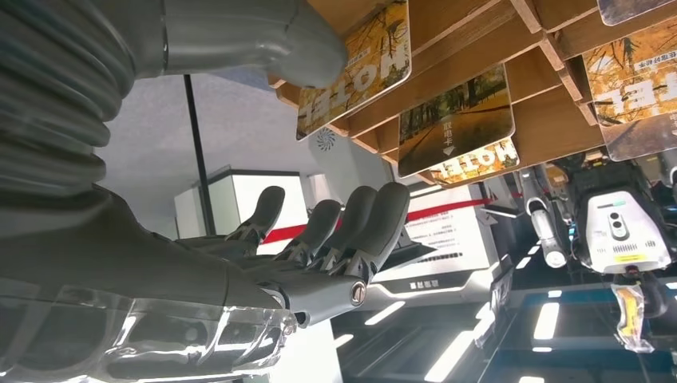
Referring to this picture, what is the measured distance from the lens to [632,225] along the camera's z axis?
1.542 metres

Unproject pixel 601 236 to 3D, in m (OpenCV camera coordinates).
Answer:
(1.252, 0.194, 1.617)

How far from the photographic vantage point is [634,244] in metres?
1.550

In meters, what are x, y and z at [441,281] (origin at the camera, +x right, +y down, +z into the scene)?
(2.298, 1.910, 7.666)

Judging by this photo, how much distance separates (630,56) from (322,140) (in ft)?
4.104

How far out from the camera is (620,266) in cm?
160.2

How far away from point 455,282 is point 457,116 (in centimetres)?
801.3

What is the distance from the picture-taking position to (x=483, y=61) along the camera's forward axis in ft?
0.503

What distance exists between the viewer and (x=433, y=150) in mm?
158

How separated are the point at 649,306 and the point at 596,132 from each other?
6.745ft

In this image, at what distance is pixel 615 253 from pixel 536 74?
1898 mm

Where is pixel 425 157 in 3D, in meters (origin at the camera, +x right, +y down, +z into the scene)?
(0.041, -0.018, 0.161)

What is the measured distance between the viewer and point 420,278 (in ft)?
25.922

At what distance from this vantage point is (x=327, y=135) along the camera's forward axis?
1.360m

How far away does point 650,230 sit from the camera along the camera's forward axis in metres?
1.512

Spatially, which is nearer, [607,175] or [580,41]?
[580,41]

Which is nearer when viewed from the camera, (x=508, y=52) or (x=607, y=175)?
(x=508, y=52)

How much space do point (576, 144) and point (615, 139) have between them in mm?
17

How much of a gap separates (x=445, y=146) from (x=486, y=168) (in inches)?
3.06

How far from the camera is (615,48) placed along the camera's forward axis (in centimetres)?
14.8

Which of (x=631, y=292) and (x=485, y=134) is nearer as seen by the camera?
(x=485, y=134)
